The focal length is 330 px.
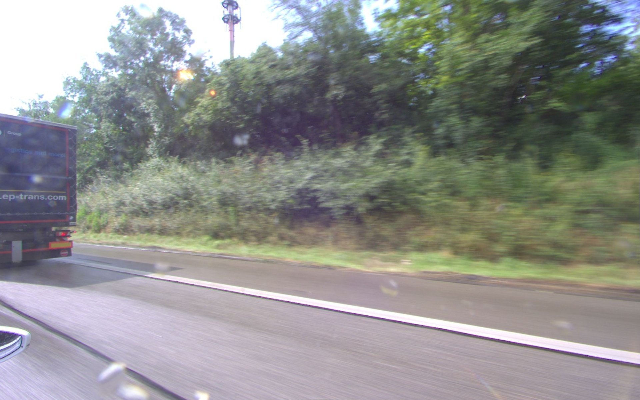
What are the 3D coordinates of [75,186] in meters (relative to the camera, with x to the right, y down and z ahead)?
(-7.16, -0.55, 9.58)

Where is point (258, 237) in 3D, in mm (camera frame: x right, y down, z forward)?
(-2696, 1318, 14224)

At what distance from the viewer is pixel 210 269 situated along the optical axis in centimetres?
854

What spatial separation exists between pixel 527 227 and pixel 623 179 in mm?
2654

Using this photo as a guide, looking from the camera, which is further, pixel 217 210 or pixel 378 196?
pixel 217 210

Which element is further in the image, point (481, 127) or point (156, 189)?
point (156, 189)

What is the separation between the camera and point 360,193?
465 inches

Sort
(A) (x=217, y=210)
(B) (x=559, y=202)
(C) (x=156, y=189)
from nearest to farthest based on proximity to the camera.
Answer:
1. (B) (x=559, y=202)
2. (A) (x=217, y=210)
3. (C) (x=156, y=189)

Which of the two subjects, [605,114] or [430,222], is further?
[605,114]

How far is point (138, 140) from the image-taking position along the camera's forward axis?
1186 inches

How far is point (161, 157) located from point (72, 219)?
63.3 feet

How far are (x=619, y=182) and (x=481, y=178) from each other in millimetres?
3409

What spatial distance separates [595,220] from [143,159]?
101 feet

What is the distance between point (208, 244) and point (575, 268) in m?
13.4

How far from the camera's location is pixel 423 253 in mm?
10391

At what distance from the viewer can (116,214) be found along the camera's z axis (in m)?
22.1

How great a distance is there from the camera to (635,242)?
809 centimetres

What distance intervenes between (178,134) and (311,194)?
570 inches

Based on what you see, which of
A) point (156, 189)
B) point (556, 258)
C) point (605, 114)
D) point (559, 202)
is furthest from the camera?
point (156, 189)

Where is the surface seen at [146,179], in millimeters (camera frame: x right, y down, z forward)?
(-13283, -1934, 24965)

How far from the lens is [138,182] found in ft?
72.4

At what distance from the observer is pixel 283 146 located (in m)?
19.5

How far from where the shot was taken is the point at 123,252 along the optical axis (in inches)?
482
